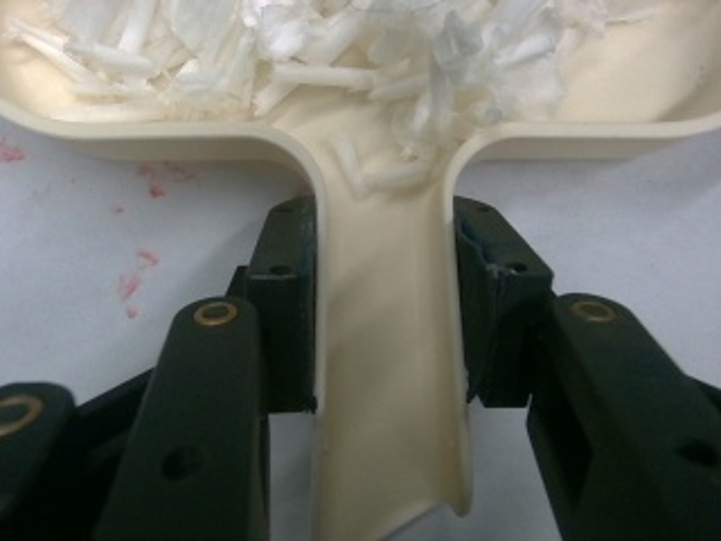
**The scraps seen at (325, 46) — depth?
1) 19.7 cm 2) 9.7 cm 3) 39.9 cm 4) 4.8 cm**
2

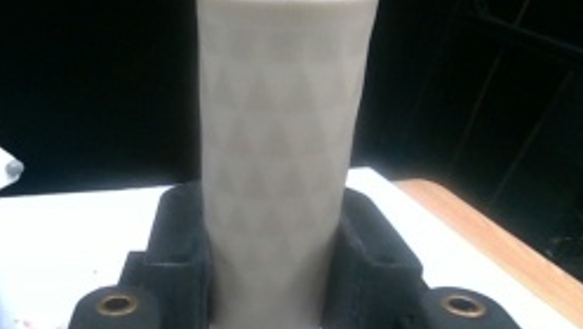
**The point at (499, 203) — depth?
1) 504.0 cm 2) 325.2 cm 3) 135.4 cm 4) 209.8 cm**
3

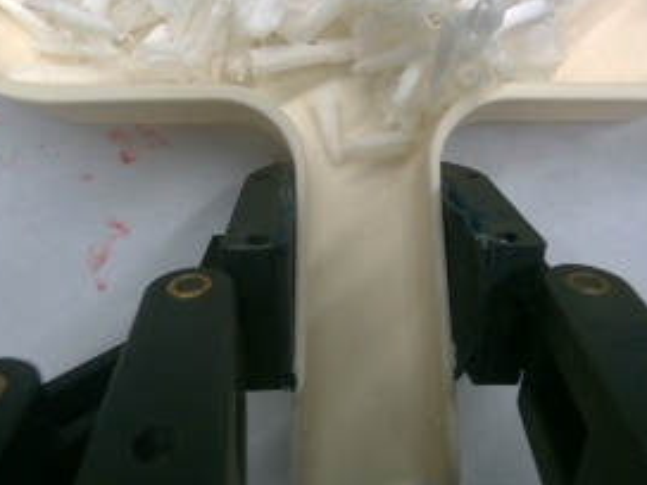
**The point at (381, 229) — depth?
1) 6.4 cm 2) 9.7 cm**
2

